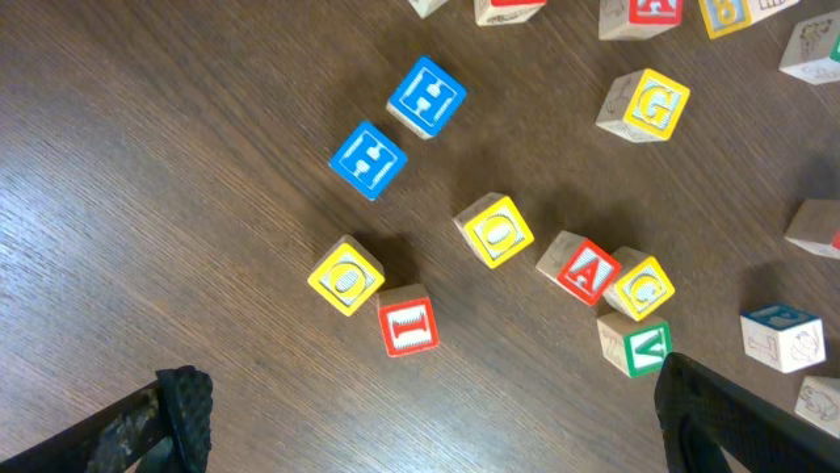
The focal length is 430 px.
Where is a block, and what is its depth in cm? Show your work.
Position in the image: (348, 276)
Edges: (327, 298), (368, 252)
Apparent span = √((368 - 327)² + (298 - 252)²) = 62 px
Actual span ≈ 3.3 cm
Distance = focal length · actual span / apparent span = 430 · 3.3 / 62 = 22.9 cm
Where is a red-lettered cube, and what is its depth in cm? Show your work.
Position in the image: (407, 314)
Edges: (381, 326), (433, 314)
Apparent span = √((433 - 381)² + (326 - 314)²) = 53 px
Actual span ≈ 3.0 cm
Distance = focal length · actual span / apparent span = 430 · 3.0 / 53 = 24.3 cm
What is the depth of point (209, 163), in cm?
24.0
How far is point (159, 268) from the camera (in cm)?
24.6
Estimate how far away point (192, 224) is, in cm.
24.4
